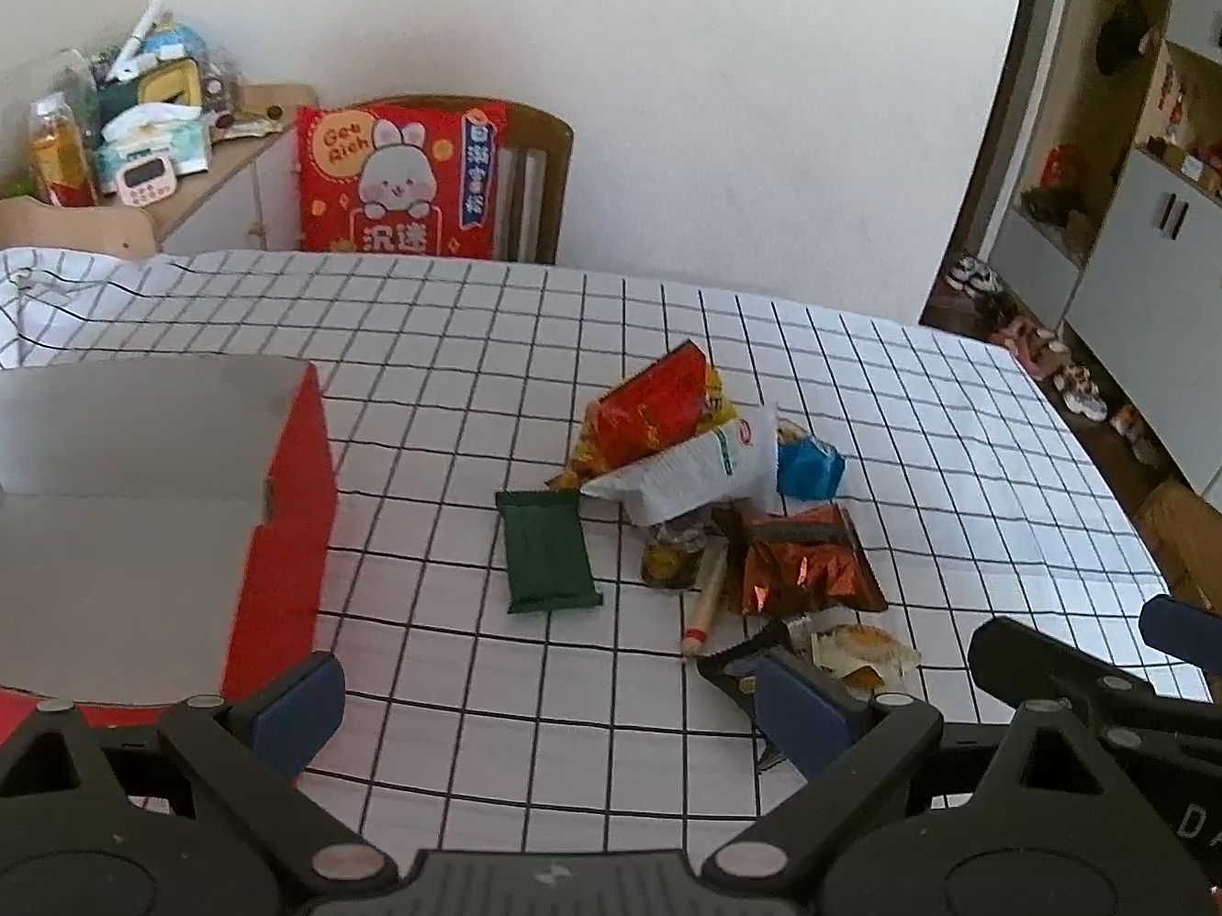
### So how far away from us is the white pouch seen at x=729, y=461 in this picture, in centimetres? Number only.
41.1

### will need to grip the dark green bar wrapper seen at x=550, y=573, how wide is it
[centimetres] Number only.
4.7

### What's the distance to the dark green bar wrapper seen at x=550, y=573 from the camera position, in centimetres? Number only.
39.2

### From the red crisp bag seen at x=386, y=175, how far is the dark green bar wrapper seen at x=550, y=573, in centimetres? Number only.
88.9

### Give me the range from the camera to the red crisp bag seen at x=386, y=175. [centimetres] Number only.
102.2

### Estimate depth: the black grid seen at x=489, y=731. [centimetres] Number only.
33.0

